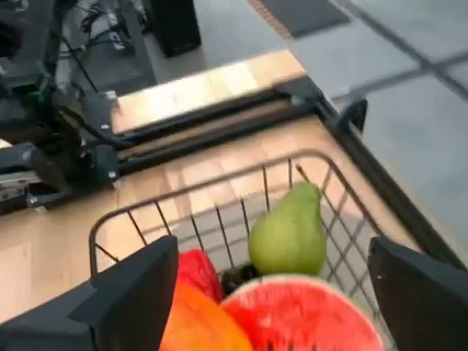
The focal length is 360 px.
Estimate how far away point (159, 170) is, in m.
0.508
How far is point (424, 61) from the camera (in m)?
2.082
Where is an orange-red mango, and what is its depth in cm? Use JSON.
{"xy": [201, 340], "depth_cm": 24.0}
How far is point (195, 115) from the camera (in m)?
0.547
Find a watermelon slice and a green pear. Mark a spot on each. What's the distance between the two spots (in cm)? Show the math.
Watermelon slice: pixel (310, 323), depth ≈ 25.7 cm
Green pear: pixel (288, 228), depth ≈ 30.9 cm
Difference in the image plane ≈ 6.5 cm
Depth difference = 30.9 - 25.7 = 5.2 cm
Total distance = √(difference in the image plane² + depth difference²) = √(6.5² + 5.2²) = 8.3 cm
